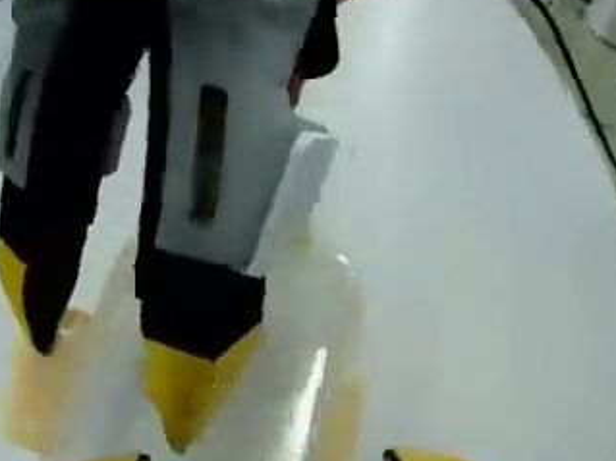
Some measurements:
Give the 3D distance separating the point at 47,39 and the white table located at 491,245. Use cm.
around 27.8 cm
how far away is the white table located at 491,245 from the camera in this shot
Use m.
around 0.270 m
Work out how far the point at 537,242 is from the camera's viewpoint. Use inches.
around 10.8 in
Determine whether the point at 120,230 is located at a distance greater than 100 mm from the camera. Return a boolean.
true
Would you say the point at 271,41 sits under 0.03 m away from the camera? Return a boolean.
false
